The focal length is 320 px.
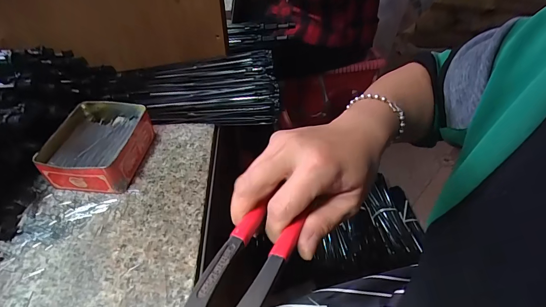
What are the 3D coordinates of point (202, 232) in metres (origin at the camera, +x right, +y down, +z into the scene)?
(-0.078, 0.088, 0.353)

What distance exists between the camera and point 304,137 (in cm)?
22.3

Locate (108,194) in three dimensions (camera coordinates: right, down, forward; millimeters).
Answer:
(-199, 49, 387)

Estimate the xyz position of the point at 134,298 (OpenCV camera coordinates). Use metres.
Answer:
(-0.132, 0.138, 0.303)

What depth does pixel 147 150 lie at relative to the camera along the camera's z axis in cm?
43.5

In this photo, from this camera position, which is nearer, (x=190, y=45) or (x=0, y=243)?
(x=0, y=243)

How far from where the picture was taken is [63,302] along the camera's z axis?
301mm

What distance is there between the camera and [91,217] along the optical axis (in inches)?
14.42

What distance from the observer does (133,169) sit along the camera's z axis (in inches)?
16.21

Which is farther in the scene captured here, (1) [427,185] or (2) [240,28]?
(1) [427,185]

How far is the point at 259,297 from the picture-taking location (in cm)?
16.7

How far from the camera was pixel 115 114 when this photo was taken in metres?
0.454

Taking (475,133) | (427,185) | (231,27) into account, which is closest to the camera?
(475,133)

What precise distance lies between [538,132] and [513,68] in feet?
0.198

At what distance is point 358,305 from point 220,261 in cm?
31.9

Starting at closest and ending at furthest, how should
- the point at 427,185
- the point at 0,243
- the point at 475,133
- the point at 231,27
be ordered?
the point at 475,133
the point at 0,243
the point at 231,27
the point at 427,185

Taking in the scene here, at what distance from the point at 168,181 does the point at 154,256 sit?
0.101m

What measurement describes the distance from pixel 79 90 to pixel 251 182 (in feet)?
1.449

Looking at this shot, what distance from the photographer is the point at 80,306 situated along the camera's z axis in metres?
0.299

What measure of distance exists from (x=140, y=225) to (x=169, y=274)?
0.072 m

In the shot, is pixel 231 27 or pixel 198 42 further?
pixel 231 27

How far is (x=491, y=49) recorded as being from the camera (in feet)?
0.956

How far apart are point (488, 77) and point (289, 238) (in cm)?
23.4
